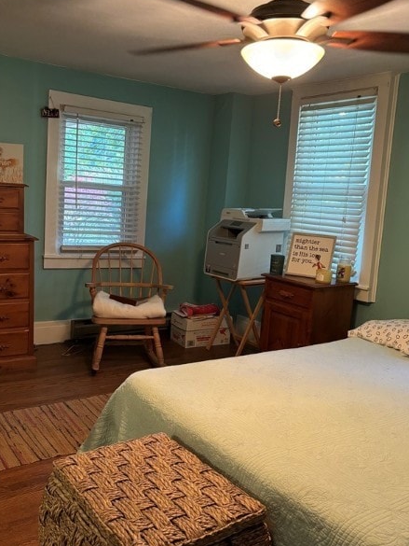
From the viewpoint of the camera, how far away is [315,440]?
5.57ft

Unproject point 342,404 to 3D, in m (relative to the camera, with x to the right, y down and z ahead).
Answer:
(0.54, 0.51, 2.03)

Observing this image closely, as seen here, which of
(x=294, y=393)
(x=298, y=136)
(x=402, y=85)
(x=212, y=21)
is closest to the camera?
(x=294, y=393)

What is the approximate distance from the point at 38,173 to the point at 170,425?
111 inches

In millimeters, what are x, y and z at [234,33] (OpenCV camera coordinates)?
(163, -1322, 2919)

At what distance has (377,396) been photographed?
7.06ft

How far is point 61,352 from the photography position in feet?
13.3

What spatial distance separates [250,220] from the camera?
4.04 meters

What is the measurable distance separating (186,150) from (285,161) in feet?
3.03

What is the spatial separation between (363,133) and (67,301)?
2656 mm

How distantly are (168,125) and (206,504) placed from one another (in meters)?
3.76

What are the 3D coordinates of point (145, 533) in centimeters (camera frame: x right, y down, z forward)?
(-15, 64, 126)

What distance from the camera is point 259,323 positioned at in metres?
4.58

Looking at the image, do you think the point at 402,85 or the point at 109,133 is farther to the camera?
the point at 109,133

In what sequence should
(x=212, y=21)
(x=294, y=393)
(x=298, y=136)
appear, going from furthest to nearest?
(x=298, y=136) > (x=212, y=21) > (x=294, y=393)

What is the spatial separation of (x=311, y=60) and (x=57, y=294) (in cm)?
302

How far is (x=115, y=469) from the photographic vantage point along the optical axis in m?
1.54

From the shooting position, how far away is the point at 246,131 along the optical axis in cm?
474

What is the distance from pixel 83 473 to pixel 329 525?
0.71m

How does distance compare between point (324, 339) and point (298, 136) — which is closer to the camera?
point (324, 339)

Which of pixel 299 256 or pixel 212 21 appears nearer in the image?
pixel 212 21

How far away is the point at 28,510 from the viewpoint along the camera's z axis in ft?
6.91

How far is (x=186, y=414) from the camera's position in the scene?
184 cm
